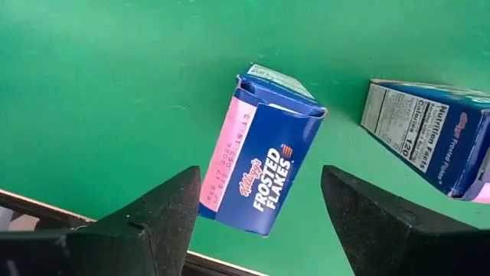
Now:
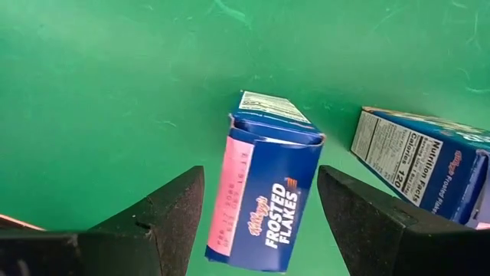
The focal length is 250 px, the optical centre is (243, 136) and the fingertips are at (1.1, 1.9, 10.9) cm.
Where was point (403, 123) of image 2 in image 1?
[410, 91]
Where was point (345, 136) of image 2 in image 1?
[354, 111]
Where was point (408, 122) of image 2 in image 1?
[416, 90]
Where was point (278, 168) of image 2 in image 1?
[276, 135]
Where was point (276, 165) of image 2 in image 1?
[275, 132]
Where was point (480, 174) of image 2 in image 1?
[486, 134]
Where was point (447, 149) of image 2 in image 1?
[453, 112]
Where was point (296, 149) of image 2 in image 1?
[297, 118]
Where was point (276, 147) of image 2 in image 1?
[278, 113]
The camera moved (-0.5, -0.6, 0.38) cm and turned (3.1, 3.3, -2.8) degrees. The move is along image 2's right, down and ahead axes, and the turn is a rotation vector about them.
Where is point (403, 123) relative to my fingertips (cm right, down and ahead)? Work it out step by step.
Same point in image 1: (410, 91)
Lens distortion: small
Corrected for the turn = (410, 91) rotated by (-3.1, -3.3, 2.8) degrees = (390, 114)
Parallax in x = 390 - 403 = -13 px
Pixels from centre = 390 - 243 = 147 px
Depth = (focal length * move right - pixels from centre * move ahead) / parallax = (250 * (-0.5) - 147 * 0.38) / (-13) = (-125 - 55.86) / (-13) = -180.86 / (-13) = 13.9 cm
Right of the camera = (x - centre x) * depth / focal length = (403 - 243) * 13.9 / 250 = 8.9 cm
Down from the camera = (y - centre y) * depth / focal length = (123 - 136) * 13.9 / 250 = -0.7 cm
Offset = (right, down, depth) - fingertips = (8.9, -0.7, 13.9) - (1.1, 1.9, 10.9) = (7.8, -2.6, 3.0) cm
Between the fingers? no
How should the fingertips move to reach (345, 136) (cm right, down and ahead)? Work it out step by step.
Same point in image 1: (354, 111)
Lens distortion: small
Corrected for the turn = (354, 111) rotated by (-3.1, -3.3, 2.8) degrees = (338, 130)
Parallax in x = 338 - 345 = -7 px, too small to triangulate
Estimated depth: about 21.9 cm
Right of the camera = (x - centre x) * depth / focal length = (345 - 243) * 21.9 / 250 = 8.9 cm
Down from the camera = (y - centre y) * depth / focal length = (136 - 136) * 21.9 / 250 = 0.0 cm
Offset = (right, down, depth) - fingertips = (8.9, 0.0, 21.9) - (1.1, 1.9, 10.9) = (7.8, -1.9, 11.0) cm
Between the fingers? no
